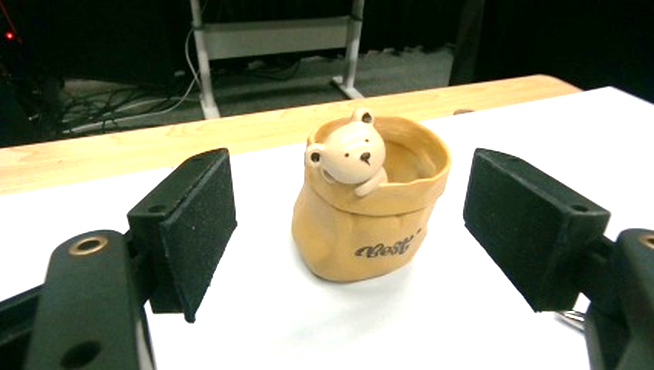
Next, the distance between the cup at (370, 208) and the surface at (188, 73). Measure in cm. 166.0 cm
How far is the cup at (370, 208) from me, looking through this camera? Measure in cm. 16.2 cm
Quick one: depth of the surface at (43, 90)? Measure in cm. 140.3 cm
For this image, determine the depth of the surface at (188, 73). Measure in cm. 157.9 cm
